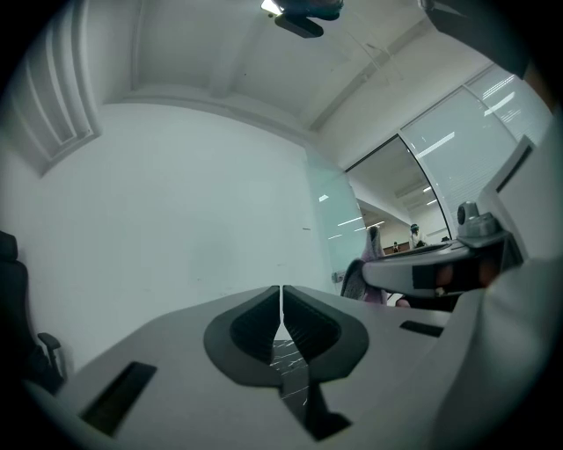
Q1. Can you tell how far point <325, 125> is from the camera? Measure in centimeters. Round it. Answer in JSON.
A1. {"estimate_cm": 218}

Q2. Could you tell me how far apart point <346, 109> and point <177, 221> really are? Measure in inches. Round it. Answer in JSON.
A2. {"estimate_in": 112}

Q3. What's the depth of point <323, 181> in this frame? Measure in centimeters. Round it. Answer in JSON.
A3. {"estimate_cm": 146}

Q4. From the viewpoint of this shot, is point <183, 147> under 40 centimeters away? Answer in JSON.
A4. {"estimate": false}

